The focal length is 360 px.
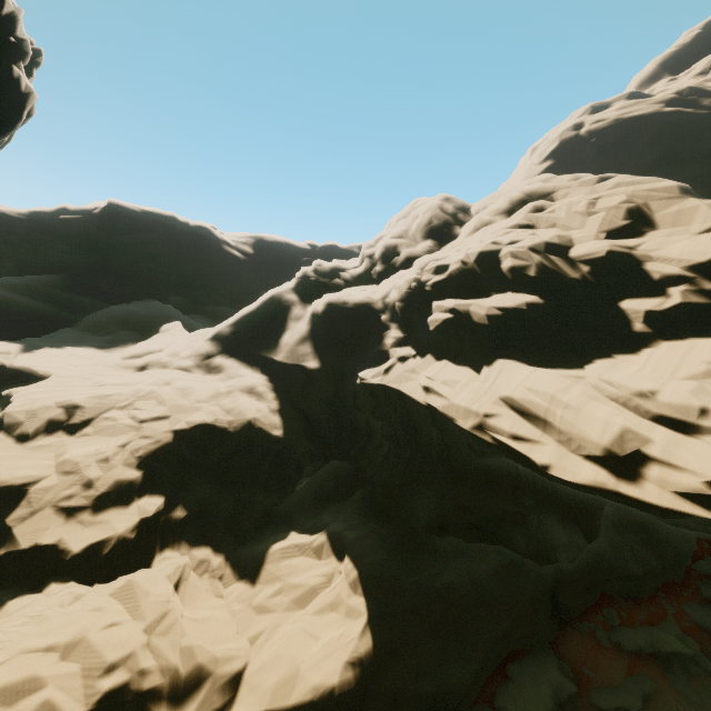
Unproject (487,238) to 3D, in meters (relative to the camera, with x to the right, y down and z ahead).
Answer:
(7.73, -6.88, 20.88)

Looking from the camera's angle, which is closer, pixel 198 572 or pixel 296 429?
pixel 198 572

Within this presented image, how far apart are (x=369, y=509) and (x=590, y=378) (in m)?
12.5

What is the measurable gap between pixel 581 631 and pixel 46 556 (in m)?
25.1

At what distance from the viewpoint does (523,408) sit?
11516 millimetres

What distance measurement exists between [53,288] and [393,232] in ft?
109

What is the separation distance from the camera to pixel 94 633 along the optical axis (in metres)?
10.9

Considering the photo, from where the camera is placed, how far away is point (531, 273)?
15.2 m

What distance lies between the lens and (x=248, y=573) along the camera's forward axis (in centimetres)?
1531

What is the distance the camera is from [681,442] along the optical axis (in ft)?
27.8

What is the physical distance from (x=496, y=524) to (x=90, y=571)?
51.6 feet

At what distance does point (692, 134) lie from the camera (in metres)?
46.8

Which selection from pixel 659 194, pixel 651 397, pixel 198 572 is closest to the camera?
pixel 651 397

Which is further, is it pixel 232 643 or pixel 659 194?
pixel 659 194

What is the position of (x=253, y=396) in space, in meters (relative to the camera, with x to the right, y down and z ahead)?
(-6.43, 2.57, 22.50)

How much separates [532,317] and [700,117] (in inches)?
2325

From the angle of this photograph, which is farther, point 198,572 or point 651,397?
point 198,572

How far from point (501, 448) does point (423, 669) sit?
955cm

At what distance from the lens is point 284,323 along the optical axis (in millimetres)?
28172

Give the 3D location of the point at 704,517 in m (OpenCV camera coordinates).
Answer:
(7.18, 3.32, 7.31)

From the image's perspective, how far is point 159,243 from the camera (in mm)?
42875

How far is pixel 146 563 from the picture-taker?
14.3 metres

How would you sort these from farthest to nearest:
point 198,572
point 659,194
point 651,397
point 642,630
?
point 642,630 → point 659,194 → point 198,572 → point 651,397
